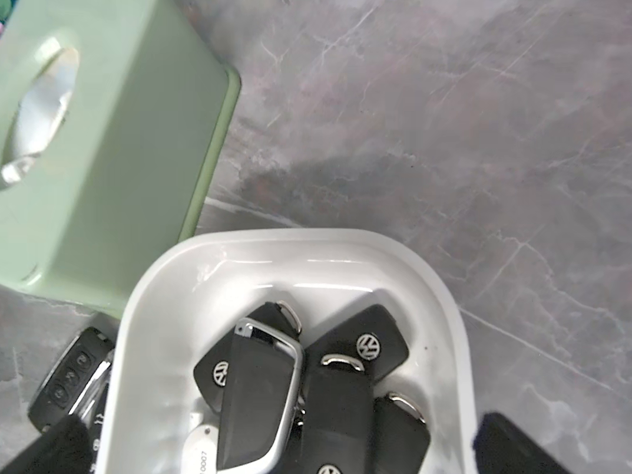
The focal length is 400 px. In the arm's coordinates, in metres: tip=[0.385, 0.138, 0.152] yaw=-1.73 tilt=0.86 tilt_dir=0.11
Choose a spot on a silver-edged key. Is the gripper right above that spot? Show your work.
Silver-edged key: at (259, 404)
Going straight down, the gripper lands at: (338, 402)
Gap right in the picture ≈ -0.041 m
Gap up in the picture ≈ -0.003 m
Picture right, in the arm's axes = (cos(yaw), sin(yaw)) = (cos(-1.73), sin(-1.73)) = (-0.159, -0.987)
Picture up, in the arm's axes = (-sin(yaw), cos(yaw)) = (0.987, -0.159)
Move = gap right × picture right + gap up × picture up = -0.041 × (-0.159, -0.987) + (-0.003) × (0.987, -0.159) = (0.004, 0.041) m
Target = tip + move = (0.385, 0.138) + (0.004, 0.041) = (0.389, 0.179) m
Distance to move = √(0.004² + 0.041²) = 0.041 m
Lined up (within 0.02 m)? 0.041 ≥ 0.02, so no
